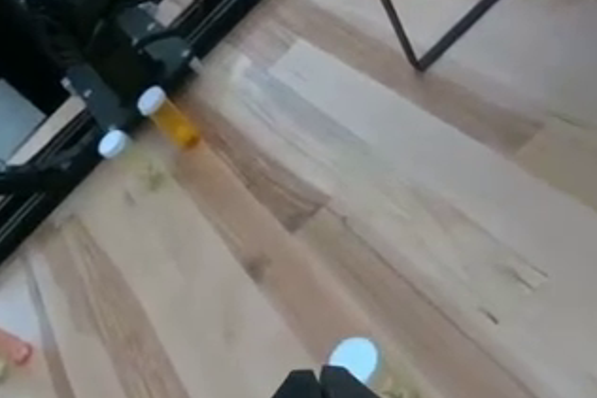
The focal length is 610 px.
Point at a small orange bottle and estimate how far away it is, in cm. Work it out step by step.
Pixel: (155, 106)
Endpoints: (143, 92), (195, 144)
Apparent size = √((195 - 143)² + (144 - 92)²) = 74 px
Physical size ≈ 6.6 cm
Distance from the camera = focal length · physical size / apparent size = 610 · 6.6 / 74 = 54.4 cm
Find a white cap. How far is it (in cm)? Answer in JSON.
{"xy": [356, 353], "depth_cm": 30.5}
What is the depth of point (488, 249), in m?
0.361
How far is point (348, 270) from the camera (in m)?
0.412
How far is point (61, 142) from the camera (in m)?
0.701
